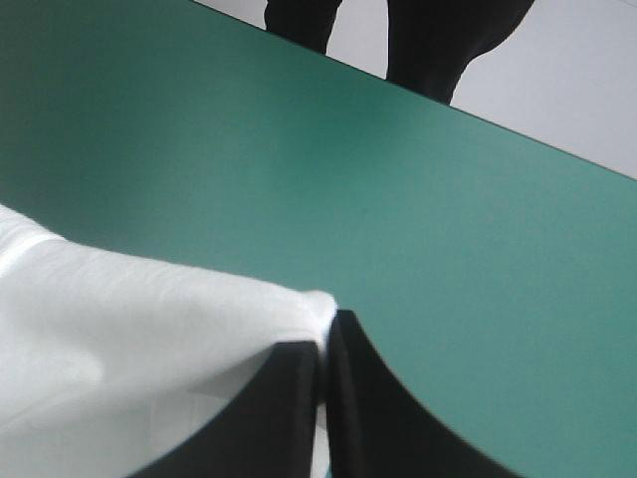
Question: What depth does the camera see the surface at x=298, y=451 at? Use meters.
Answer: Depth: 0.06 m.

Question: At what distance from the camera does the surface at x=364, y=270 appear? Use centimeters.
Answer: Approximately 37 cm.

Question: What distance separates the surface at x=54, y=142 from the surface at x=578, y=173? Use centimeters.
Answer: The distance is about 44 cm.

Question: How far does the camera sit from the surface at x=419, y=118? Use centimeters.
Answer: I'd estimate 44 cm.

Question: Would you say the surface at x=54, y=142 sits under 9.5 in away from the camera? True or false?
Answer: False

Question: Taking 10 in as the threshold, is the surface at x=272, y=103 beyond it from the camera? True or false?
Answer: True

